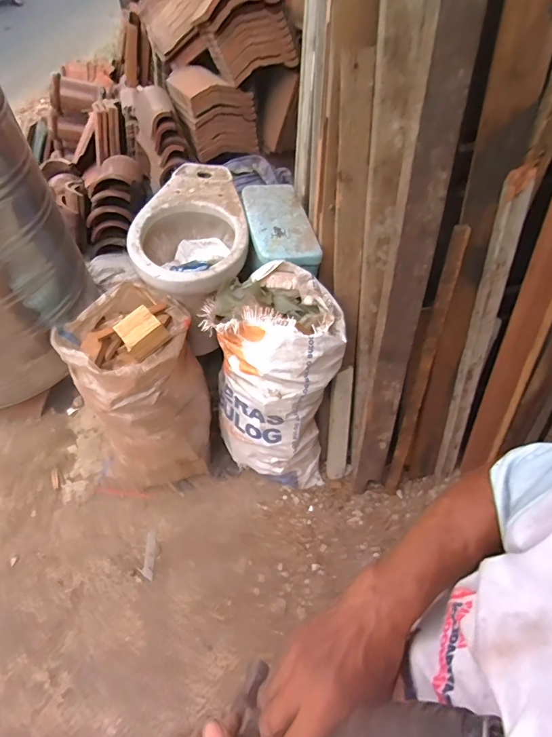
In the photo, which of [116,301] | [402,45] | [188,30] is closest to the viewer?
[402,45]

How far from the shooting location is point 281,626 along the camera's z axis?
1182 mm

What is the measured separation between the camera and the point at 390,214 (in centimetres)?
96.0

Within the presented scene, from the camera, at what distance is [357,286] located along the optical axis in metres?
1.164

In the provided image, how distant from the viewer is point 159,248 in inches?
50.18

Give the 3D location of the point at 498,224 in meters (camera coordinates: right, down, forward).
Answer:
(0.539, -0.348, 0.963)

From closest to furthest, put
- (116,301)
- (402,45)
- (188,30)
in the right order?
(402,45) < (116,301) < (188,30)

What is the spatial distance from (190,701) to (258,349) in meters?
0.973

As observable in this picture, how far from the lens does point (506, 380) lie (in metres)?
1.244

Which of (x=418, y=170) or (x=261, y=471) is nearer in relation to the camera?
(x=418, y=170)

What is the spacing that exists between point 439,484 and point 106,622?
119.0cm

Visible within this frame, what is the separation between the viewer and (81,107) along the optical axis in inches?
83.06

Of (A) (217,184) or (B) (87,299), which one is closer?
(A) (217,184)

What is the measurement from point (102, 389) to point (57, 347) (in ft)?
0.493

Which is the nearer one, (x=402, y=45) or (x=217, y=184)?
(x=402, y=45)

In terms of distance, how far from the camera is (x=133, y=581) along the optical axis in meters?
1.268

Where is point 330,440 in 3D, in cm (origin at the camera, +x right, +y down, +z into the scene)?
(19.3, 25.3, 140.4)

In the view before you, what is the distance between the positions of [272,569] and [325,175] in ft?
3.921

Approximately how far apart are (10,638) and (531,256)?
6.006 feet

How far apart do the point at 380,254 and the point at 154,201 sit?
0.700 metres

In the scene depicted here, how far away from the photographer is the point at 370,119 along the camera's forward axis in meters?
0.896

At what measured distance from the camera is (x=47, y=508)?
1.395m

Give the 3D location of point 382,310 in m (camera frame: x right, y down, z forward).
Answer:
(0.289, -0.157, 1.076)
